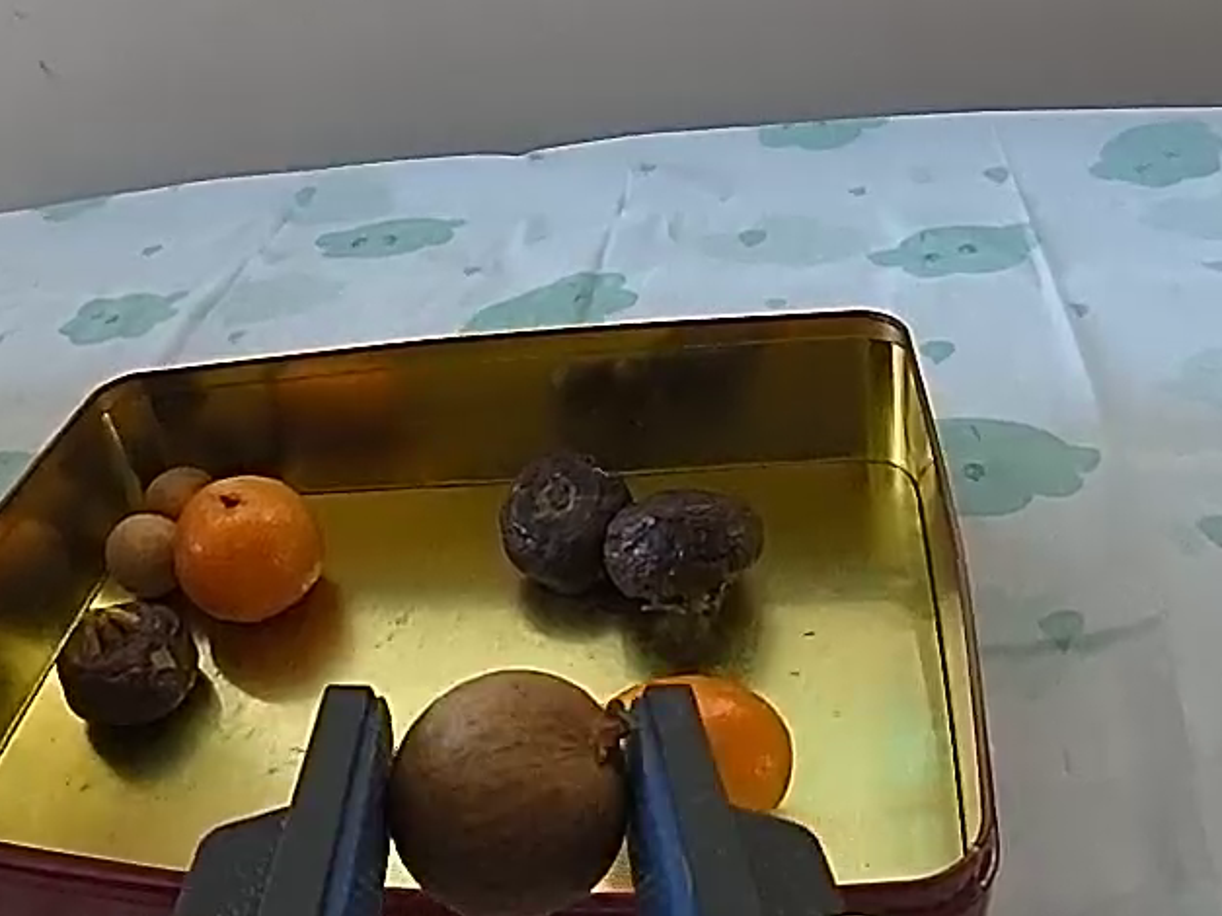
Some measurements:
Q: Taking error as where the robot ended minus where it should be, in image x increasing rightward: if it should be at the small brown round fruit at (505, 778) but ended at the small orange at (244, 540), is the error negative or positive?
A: negative
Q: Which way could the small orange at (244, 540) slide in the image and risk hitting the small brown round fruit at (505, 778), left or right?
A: right
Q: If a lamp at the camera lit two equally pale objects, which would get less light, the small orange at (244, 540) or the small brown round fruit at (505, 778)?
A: the small orange
